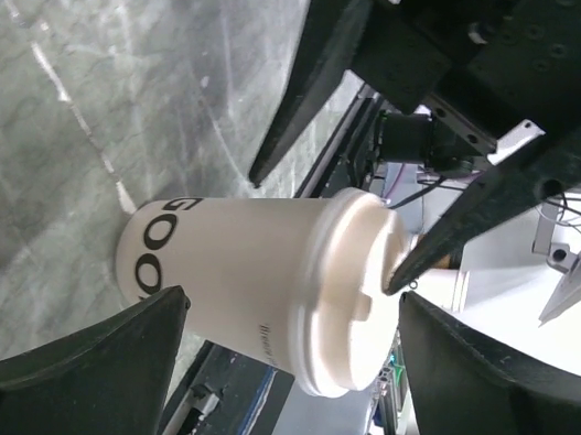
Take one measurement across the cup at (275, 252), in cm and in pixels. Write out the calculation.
Actual span ≈ 7.3 cm
Opposite edges: (227, 347), (304, 198)
Span in the image = sqrt((304 - 227)^2 + (347 - 198)^2) = 168 px
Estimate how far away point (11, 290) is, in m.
0.164
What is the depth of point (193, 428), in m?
0.287
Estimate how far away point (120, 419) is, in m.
0.102
